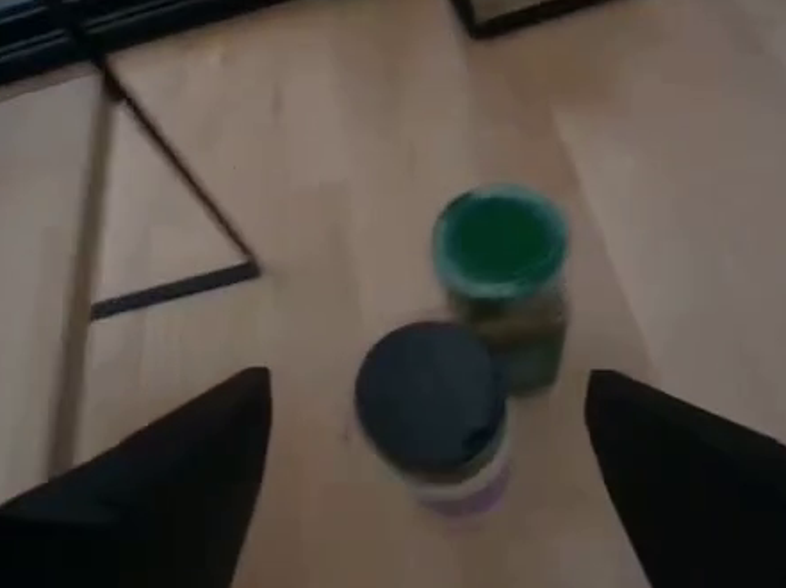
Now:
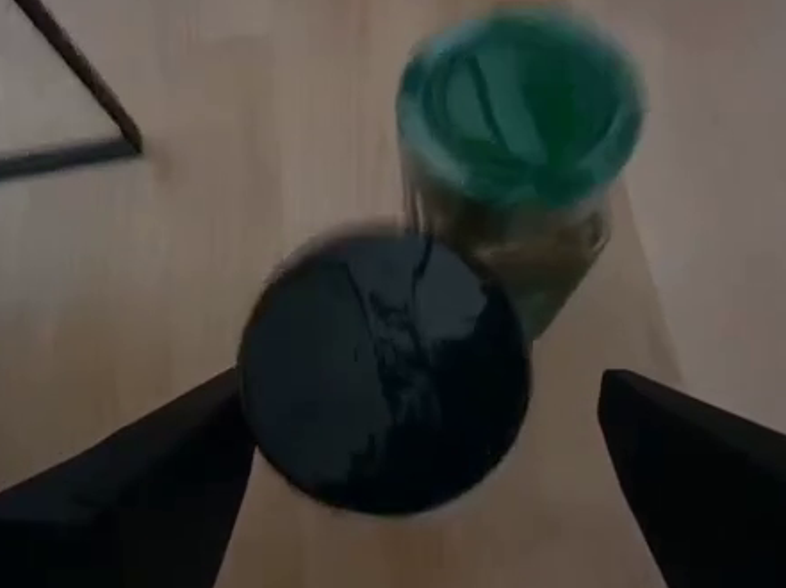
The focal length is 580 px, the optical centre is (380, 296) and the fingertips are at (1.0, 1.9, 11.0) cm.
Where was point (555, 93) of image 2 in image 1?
[522, 236]
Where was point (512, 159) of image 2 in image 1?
[496, 273]
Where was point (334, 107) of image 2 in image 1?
[396, 228]
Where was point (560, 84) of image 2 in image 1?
[525, 231]
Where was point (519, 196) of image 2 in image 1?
[507, 294]
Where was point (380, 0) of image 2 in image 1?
[424, 148]
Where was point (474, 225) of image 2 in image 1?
[485, 310]
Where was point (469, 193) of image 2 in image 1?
[473, 295]
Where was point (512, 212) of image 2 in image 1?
[505, 302]
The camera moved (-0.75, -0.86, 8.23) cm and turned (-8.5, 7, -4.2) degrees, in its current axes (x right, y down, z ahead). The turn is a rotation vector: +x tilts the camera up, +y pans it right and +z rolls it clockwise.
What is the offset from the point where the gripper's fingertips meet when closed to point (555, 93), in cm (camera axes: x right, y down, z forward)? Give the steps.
In image 1: (522, 236)
Lens distortion: small
With the camera's turn undone = (522, 236) rotated by (8.5, -7, 4.2) degrees = (458, 158)
Shift in x = 458 - 555 = -97 px
Pixels from centre = 458 - 380 = 78 px
Depth = (focal length * move right - pixels from centre * move ahead) / shift = (580 * (-0.75) - 78 * 8.23) / (-97) = (-435 - 641.94) / (-97) = -1076.94 / (-97) = 11.1 cm
Right of the camera = (x - centre x) * depth / focal length = (555 - 380) * 11.1 / 580 = 3.3 cm
Down from the camera = (y - centre y) * depth / focal length = (93 - 296) * 11.1 / 580 = -3.9 cm
From the fingertips = (right, down, depth) - fingertips = (3.3, -3.9, 11.1) - (1.0, 1.9, 11.0) = (2.3, -5.8, 0.1) cm
If I closed now, would that point be between the fingertips? no
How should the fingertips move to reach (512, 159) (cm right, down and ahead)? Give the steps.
In image 1: (496, 273)
Lens distortion: small
With the camera's turn undone = (496, 273) rotated by (8.5, -7, 4.2) degrees = (429, 193)
Shift in x = 429 - 512 = -83 px
Pixels from centre = 429 - 380 = 49 px
Depth = (focal length * move right - pixels from centre * move ahead) / shift = (580 * (-0.75) - 49 * 8.23) / (-83) = (-435 - 403.27) / (-83) = -838.27 / (-83) = 10.1 cm
Right of the camera = (x - centre x) * depth / focal length = (512 - 380) * 10.1 / 580 = 2.3 cm
Down from the camera = (y - centre y) * depth / focal length = (159 - 296) * 10.1 / 580 = -2.4 cm
From the fingertips = (right, down, depth) - fingertips = (2.3, -2.4, 10.1) - (1.0, 1.9, 11.0) = (1.3, -4.3, -0.9) cm
If I closed now, would that point be between the fingertips? no
